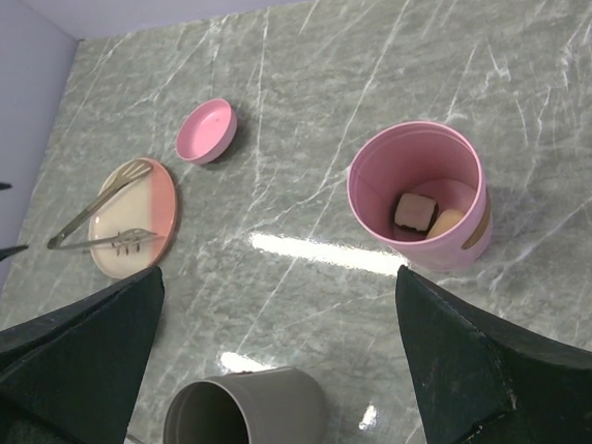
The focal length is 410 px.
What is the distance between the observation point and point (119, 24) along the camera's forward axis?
83.7 cm

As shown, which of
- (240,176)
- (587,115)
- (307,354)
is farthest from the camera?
(240,176)

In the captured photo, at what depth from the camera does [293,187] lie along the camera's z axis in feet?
1.844

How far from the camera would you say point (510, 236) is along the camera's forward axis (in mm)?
422

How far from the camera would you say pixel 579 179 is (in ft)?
1.328

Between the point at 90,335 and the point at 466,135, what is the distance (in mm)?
462

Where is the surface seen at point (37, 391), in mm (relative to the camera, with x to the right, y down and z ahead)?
(-50, 33, 77)

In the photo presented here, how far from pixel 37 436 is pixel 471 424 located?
0.088 m

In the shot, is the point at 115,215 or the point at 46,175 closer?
the point at 115,215

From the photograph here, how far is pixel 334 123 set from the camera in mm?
554

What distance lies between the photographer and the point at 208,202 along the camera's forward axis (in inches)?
24.78

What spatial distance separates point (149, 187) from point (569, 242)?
59.9 centimetres

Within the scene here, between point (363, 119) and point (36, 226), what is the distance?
724mm

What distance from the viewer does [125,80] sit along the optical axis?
810mm

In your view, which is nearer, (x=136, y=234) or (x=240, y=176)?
(x=240, y=176)

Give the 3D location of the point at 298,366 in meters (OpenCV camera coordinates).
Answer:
(0.003, 0.178, 0.499)

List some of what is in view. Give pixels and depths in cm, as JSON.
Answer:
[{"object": "pink cup", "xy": [361, 187], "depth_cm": 37.7}]

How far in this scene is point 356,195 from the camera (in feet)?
1.203
